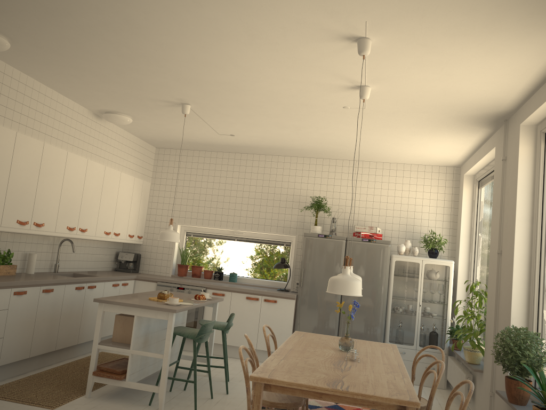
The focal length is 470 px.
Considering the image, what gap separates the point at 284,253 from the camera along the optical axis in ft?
23.2

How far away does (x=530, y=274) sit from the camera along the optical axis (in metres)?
3.90

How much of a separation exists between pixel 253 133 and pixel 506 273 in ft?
10.8

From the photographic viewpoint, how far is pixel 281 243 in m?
7.09

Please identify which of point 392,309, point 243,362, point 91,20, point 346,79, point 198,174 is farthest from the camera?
point 198,174

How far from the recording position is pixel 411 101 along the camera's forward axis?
166 inches

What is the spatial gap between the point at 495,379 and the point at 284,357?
2218mm

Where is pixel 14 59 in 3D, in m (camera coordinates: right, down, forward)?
(-2.31, -1.27, 4.22)

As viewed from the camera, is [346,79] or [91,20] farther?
[346,79]

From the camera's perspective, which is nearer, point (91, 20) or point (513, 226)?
point (91, 20)

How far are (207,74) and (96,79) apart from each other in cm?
121

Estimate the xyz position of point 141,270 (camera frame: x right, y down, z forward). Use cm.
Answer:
(-203, 106, 726)

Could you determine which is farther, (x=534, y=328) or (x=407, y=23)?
(x=534, y=328)

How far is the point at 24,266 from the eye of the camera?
5.27 m

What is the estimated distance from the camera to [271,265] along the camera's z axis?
23.2 ft

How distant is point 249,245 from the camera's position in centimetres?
718

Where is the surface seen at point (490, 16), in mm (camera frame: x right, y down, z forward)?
(1248, -1059, 2715)

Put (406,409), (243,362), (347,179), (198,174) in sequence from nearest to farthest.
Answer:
(406,409) → (243,362) → (347,179) → (198,174)

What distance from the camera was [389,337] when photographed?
604 centimetres

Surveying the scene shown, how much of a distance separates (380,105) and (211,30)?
1.85 meters

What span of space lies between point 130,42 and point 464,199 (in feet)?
15.3

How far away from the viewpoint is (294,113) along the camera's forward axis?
16.2 feet

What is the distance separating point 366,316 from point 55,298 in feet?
12.0
